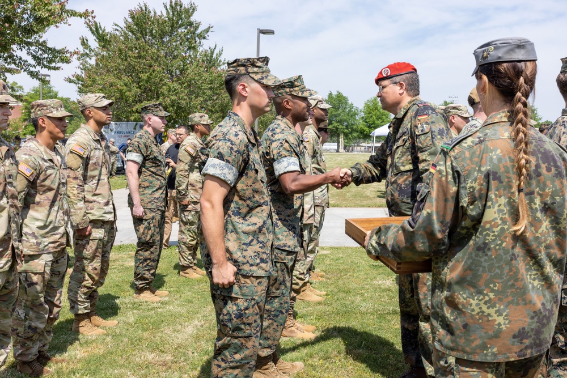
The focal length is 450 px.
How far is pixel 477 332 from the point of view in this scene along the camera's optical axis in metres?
2.02

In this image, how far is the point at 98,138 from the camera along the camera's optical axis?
214 inches

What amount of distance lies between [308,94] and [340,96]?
255 feet

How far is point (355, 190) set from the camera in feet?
72.0

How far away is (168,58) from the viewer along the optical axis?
74.2 feet

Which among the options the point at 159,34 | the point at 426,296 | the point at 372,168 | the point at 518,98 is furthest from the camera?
the point at 159,34

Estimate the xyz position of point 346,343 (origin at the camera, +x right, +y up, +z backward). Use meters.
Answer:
(0.70, -1.71, -4.98)

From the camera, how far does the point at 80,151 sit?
5035mm

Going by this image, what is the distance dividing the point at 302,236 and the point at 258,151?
1.19 m

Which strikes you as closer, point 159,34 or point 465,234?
point 465,234

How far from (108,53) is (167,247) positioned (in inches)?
676

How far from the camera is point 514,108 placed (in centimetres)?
202

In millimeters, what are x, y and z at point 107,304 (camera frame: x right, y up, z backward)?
(-2462, -1617, -6293)

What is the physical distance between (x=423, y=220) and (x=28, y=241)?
368 centimetres

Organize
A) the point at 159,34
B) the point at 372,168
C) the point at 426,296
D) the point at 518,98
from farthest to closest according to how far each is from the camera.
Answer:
the point at 159,34, the point at 372,168, the point at 426,296, the point at 518,98

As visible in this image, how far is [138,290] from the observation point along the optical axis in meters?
6.66

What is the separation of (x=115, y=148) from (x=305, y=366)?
28.6 ft

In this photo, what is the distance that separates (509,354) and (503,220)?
603mm

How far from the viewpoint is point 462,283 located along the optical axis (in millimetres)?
2051

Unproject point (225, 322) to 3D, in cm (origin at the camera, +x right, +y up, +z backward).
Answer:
(-39, -90, -303)

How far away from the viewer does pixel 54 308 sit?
14.9 feet

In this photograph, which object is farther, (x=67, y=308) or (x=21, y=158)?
(x=67, y=308)

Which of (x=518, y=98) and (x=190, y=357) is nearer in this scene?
(x=518, y=98)
